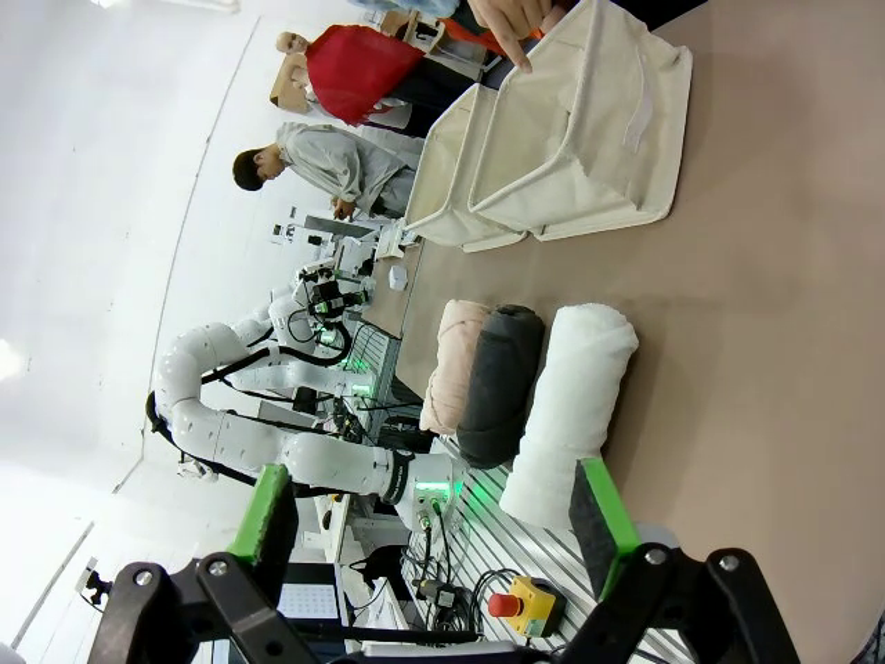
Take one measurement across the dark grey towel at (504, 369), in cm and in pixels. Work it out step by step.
Real size ≈ 20.6 cm
Edge pixels: (482, 467), (519, 306)
Size in pixels = √((519 − 482)² + (467 − 306)²) = 165 px
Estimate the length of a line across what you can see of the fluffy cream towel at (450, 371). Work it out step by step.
Real size ≈ 20.7 cm
Edge pixels: (434, 431), (470, 301)
Size in pixels = √((470 − 434)² + (431 − 301)²) = 135 px
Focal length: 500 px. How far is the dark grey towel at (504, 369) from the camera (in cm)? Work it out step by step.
Depth = focal length × real size ÷ size in pixels = 500 × 20.6 ÷ 165 = 62.4 cm
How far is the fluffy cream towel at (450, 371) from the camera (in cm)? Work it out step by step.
Depth = focal length × real size ÷ size in pixels = 500 × 20.7 ÷ 135 = 76.7 cm
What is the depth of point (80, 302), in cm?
415.6
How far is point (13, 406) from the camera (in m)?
3.90
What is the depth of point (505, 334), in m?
0.60
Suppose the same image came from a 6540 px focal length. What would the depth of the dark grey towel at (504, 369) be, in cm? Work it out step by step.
Depth = focal length × real size ÷ size in pixels = 6540 × 20.6 ÷ 165 = 816.5 cm
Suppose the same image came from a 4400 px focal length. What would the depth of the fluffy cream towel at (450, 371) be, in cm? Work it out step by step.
Depth = focal length × real size ÷ size in pixels = 4400 × 20.7 ÷ 135 = 674.7 cm
